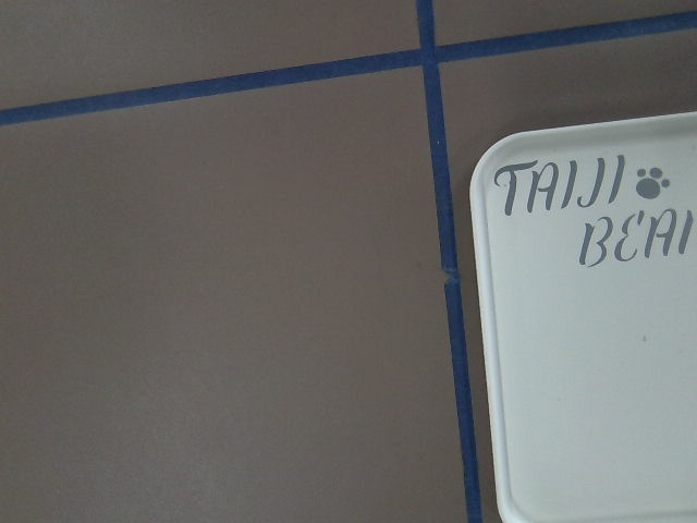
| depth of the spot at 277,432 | 13.7 inches. |
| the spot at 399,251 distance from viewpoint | 12.9 inches. |
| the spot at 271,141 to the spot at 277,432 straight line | 7.7 inches. |
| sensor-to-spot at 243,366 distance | 13.6 inches. |
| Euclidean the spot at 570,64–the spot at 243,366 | 11.2 inches. |
